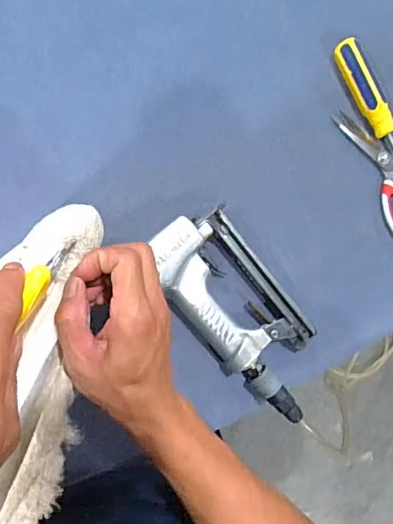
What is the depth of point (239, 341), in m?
0.50
